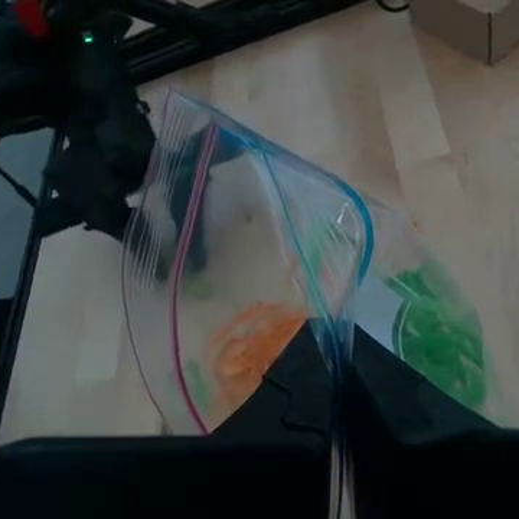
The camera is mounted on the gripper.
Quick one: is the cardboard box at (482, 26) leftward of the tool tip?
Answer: no
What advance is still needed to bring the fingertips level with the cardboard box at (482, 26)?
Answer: 319mm
